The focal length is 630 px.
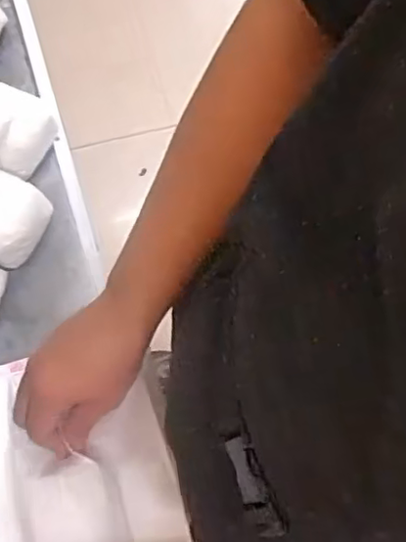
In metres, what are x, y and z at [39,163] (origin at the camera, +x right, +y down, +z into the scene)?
(-0.161, -0.105, 0.605)

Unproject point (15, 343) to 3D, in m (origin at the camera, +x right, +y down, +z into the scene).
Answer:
(-0.167, 0.065, 0.540)

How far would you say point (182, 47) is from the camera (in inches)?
64.98

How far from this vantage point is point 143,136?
5.244 feet

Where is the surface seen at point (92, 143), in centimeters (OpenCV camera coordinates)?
(-27.8, -31.7, 154.9)

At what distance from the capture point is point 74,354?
0.455m

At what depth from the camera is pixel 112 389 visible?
0.466 metres

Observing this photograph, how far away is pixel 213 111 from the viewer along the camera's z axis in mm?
412

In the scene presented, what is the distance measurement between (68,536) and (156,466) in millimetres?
87

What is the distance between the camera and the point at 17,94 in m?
0.595

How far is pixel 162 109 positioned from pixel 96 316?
1254 mm

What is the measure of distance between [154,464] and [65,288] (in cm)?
18.2

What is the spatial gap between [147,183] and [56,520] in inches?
46.12

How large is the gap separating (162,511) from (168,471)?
3.1 cm

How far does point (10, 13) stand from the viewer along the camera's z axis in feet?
2.187

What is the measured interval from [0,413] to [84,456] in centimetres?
9.6

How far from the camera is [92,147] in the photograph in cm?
154.9

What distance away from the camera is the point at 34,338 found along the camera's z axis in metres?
0.546
